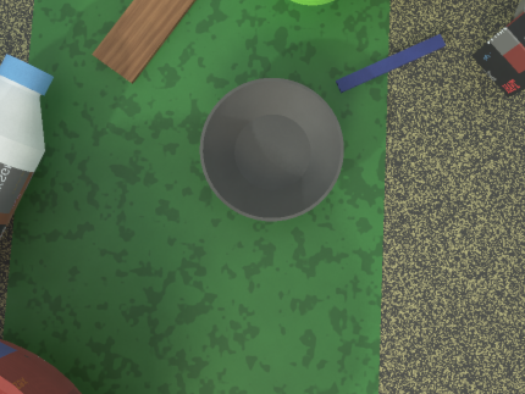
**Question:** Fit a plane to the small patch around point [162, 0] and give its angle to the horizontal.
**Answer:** 0°

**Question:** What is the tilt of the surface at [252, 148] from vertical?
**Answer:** 90°

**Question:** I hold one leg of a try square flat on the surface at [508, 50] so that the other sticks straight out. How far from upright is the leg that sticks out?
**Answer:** 90°

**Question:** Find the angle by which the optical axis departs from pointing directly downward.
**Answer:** 2°

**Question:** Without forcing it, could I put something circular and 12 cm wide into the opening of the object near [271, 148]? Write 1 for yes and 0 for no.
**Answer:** 0

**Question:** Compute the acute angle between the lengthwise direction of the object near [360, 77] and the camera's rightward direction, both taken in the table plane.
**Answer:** 24°

